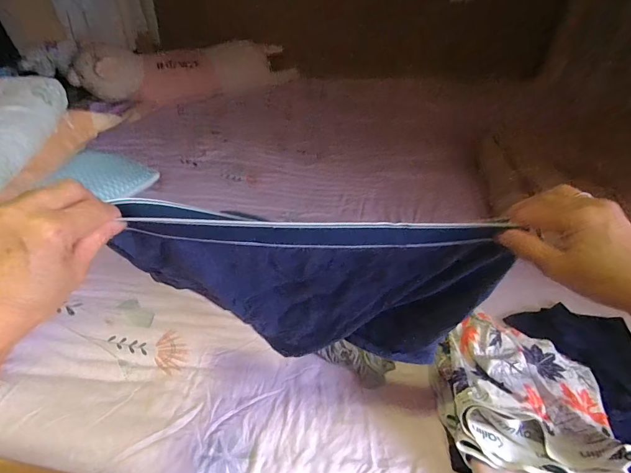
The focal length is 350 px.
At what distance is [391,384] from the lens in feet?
1.93

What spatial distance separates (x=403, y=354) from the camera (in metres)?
0.45

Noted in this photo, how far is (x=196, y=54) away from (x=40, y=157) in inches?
42.40

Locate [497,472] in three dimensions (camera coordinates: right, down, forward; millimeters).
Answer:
(224, 290, 435)

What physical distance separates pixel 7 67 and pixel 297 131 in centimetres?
89.8

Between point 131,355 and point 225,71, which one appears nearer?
point 131,355

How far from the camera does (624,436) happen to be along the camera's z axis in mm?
508

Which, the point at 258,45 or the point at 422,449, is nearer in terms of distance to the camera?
the point at 422,449

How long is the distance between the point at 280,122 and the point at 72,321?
100.1 cm

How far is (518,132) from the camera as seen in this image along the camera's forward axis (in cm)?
107.2

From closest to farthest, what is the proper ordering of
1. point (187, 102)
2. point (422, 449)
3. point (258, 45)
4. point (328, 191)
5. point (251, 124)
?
point (422, 449)
point (328, 191)
point (251, 124)
point (187, 102)
point (258, 45)

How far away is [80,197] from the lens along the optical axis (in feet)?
0.85

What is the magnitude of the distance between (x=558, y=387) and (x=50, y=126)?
1.03 m

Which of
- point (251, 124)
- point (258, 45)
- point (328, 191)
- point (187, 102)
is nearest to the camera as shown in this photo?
point (328, 191)

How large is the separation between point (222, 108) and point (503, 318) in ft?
4.24

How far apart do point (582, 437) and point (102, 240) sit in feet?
1.95

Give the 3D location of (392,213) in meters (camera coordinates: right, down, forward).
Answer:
(0.228, -0.069, 1.055)

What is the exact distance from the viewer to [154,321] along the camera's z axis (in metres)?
0.65

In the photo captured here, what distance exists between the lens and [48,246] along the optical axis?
219 millimetres

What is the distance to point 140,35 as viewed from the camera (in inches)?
65.11

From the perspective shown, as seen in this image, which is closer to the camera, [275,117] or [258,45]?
[275,117]

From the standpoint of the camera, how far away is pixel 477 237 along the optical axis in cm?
33.9

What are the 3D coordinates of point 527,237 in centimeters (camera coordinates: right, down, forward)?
(18.4, 0.1, 30.8)
